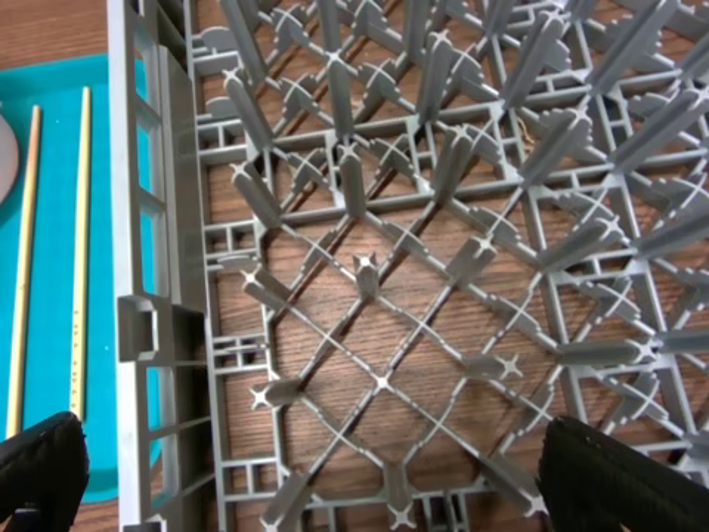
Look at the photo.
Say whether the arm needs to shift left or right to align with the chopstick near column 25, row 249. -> Left for the chopstick near column 25, row 249.
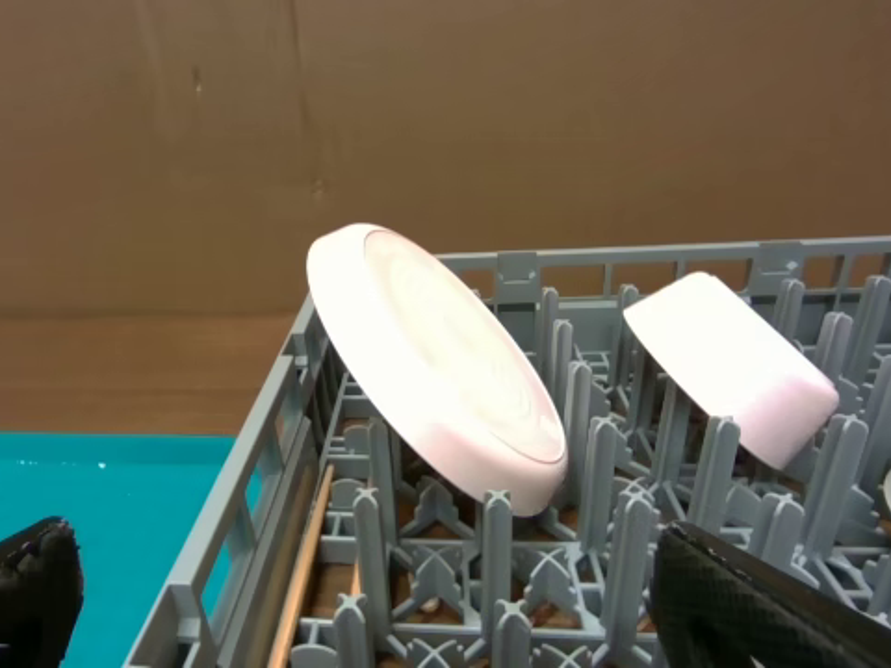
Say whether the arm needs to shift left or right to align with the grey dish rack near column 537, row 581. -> Right for the grey dish rack near column 537, row 581.
